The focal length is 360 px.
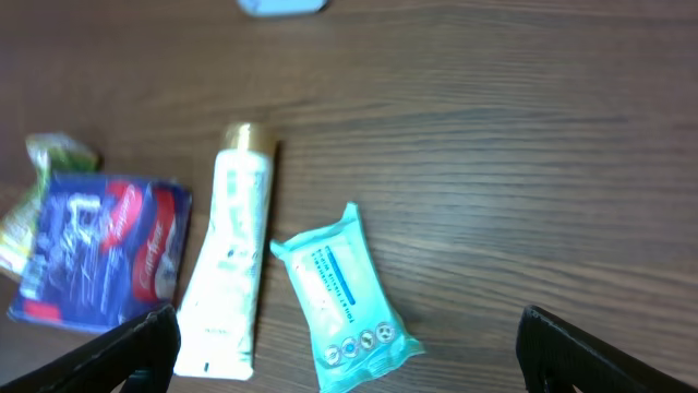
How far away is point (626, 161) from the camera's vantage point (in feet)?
0.898

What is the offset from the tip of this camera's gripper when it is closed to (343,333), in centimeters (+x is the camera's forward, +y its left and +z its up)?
(17.4, 0.2, -7.0)

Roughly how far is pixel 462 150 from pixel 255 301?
0.708 feet

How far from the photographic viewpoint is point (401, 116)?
318mm

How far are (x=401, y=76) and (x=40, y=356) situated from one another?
0.442m

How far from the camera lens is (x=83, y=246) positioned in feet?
0.944

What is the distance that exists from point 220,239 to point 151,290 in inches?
2.78

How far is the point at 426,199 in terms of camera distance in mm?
299

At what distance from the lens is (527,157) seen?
289 millimetres

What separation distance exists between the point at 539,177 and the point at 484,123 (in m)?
0.062

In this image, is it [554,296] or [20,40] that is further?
[20,40]

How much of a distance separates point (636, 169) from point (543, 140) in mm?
70

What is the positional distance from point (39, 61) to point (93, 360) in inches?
20.69

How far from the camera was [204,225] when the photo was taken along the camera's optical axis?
336 mm

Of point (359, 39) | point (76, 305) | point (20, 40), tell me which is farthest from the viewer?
point (20, 40)

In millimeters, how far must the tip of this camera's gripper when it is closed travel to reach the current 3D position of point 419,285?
205

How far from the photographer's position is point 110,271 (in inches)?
10.93

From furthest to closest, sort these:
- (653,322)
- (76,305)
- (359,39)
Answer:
(359,39)
(76,305)
(653,322)

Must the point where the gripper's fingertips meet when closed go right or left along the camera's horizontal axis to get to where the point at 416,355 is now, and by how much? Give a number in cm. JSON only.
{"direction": "right", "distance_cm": 5.5}

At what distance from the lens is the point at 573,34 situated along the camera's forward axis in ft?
0.990

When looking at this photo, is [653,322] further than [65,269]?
No

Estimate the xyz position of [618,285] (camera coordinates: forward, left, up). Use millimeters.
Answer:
(258, -201, -67)

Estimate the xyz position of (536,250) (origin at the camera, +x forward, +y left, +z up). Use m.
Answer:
(0.274, -0.148, -0.043)

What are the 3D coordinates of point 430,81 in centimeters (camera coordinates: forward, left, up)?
(31.9, -7.6, 10.3)

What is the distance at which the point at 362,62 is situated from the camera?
337 millimetres

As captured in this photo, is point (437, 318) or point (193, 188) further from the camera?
point (193, 188)

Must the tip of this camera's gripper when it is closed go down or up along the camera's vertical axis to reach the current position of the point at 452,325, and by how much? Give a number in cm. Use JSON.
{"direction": "down", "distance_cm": 6.8}
